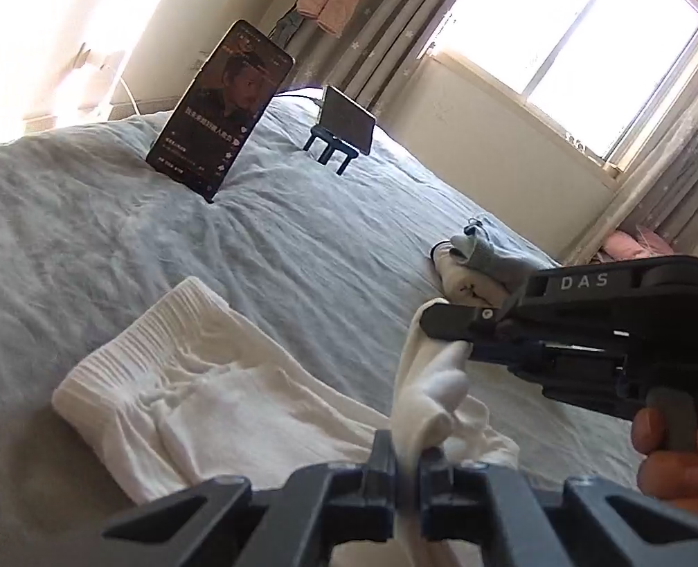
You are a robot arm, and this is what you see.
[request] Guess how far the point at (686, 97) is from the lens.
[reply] roughly 93.5 in
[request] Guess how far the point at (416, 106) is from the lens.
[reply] roughly 101.7 in
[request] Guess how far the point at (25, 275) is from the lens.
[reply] roughly 8.2 in
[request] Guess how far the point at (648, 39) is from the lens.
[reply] roughly 96.6 in
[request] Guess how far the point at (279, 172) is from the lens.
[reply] roughly 24.2 in
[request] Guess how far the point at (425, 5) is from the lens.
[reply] roughly 89.3 in
